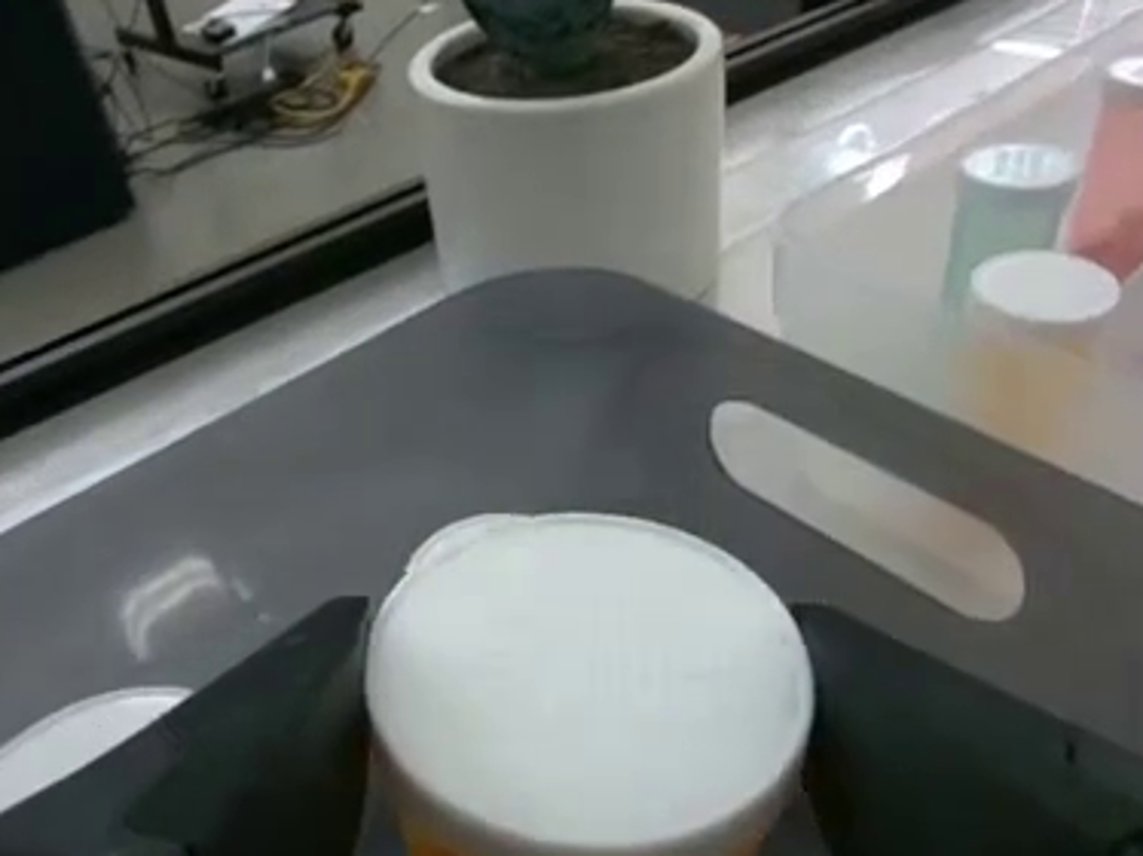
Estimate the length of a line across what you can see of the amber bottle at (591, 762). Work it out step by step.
Physical size ~ 3.9 cm
Opposite edges: (377, 762), (802, 762)
Size in the image = 802 - 377 = 425 px
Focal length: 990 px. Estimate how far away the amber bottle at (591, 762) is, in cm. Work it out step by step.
Depth = focal length * physical size / size in the image = 990 * 3.9 / 425 = 9.1 cm
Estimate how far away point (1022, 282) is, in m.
0.191
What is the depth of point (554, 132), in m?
0.260
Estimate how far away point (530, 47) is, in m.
0.280
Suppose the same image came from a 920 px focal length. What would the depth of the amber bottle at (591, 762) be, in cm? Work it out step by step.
Depth = focal length * physical size / size in the image = 920 * 3.9 / 425 = 8.4 cm
